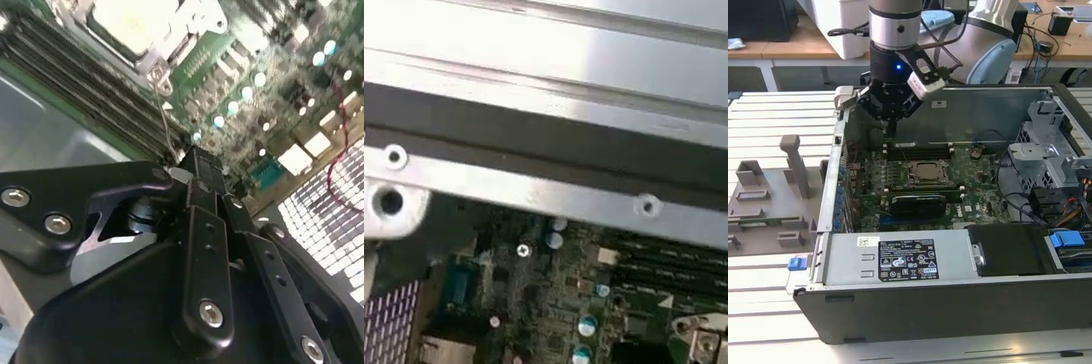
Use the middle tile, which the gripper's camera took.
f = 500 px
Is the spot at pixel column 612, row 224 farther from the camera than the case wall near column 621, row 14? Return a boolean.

false

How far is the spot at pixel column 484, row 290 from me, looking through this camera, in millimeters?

around 255 millimeters

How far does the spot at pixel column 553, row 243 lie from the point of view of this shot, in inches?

around 9.5 inches

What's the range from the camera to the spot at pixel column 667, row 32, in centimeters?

around 26.7 centimeters

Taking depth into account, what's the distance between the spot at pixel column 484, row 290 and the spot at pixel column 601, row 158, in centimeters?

around 17.6 centimeters

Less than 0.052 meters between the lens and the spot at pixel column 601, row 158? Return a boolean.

false

